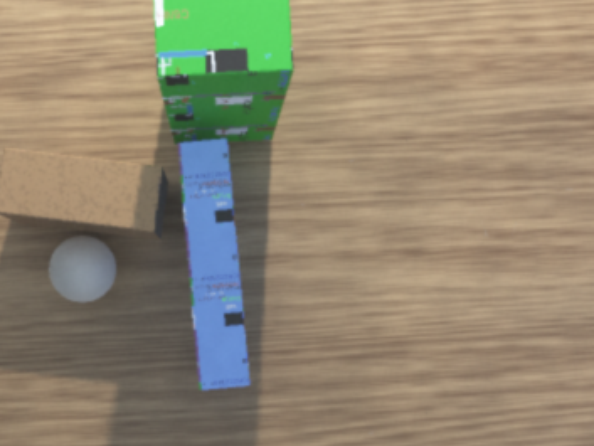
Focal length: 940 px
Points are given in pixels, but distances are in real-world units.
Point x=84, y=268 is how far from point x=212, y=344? roughly 9.1 centimetres
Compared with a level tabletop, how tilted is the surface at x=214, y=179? roughly 0°
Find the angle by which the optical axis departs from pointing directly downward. roughly 7°
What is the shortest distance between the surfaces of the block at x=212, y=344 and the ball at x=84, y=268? roughly 4.5 centimetres
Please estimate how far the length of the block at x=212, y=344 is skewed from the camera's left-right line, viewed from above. roughly 84°
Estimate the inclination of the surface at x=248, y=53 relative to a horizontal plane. roughly 0°
